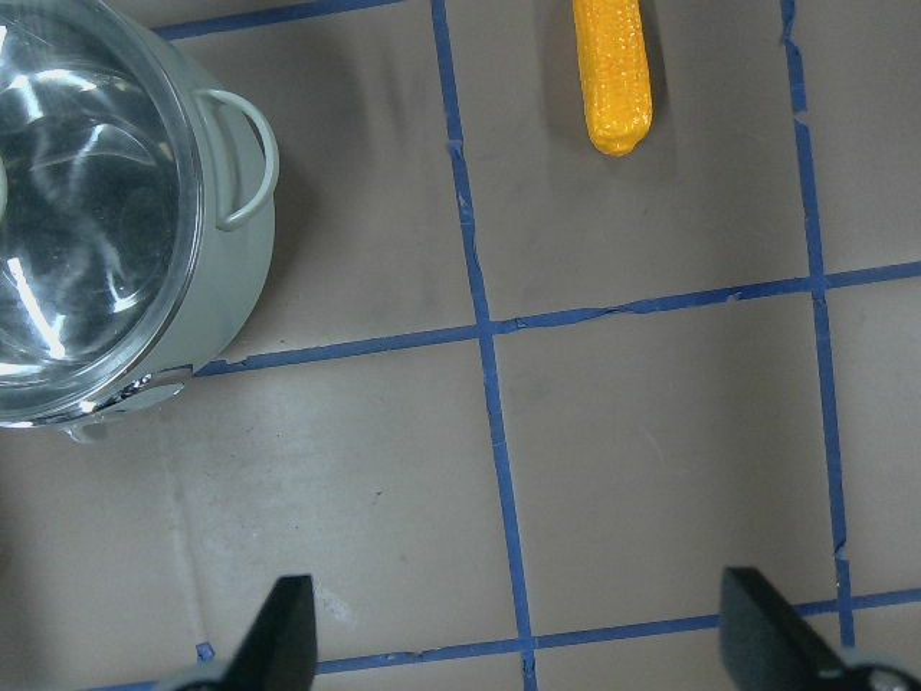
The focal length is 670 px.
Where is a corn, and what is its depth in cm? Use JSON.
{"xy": [612, 72], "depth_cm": 42.2}
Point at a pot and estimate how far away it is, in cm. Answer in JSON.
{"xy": [101, 216], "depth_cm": 38.8}
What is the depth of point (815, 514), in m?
0.481
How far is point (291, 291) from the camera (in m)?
0.478
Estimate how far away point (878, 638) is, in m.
0.488
